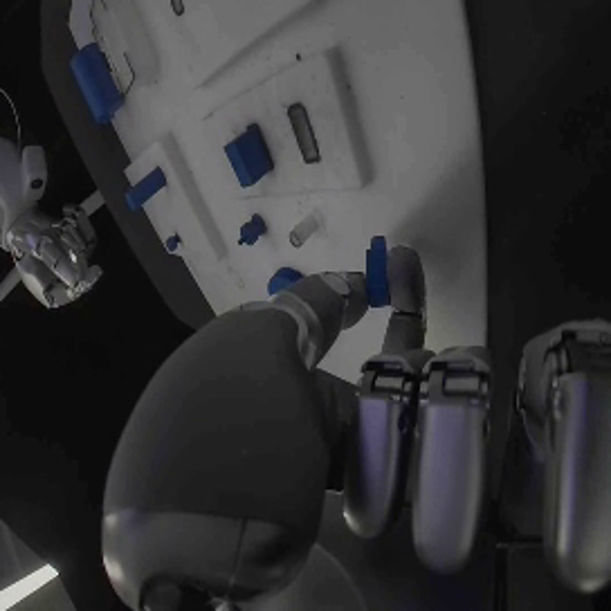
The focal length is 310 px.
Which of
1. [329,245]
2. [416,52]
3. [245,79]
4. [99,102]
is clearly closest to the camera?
[416,52]

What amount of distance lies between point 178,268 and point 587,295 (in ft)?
1.776

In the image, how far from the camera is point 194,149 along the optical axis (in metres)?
0.226

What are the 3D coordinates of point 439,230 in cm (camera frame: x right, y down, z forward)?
(5.9, -2.7, 12.6)

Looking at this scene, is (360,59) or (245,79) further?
(245,79)

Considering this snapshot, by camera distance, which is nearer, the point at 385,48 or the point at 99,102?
the point at 385,48

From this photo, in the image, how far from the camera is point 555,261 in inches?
3.93

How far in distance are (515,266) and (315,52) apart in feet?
0.377

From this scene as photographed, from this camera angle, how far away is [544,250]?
0.332 feet

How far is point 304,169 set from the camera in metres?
0.148

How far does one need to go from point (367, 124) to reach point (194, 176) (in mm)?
180

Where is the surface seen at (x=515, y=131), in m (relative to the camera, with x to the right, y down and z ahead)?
(0.073, -0.051, 0.086)

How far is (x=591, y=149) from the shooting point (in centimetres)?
6.9

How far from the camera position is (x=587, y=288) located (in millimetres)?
93

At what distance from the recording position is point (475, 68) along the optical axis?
0.269 ft

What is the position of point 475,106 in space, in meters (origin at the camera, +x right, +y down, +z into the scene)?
(0.057, -0.056, 0.087)

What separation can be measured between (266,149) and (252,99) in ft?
0.075

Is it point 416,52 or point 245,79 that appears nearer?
point 416,52

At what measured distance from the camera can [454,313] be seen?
0.146 metres

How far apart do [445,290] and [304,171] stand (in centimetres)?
8.6

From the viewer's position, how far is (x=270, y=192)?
177 millimetres

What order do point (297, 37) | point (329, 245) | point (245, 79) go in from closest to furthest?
1. point (297, 37)
2. point (245, 79)
3. point (329, 245)

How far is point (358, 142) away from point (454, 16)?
58mm
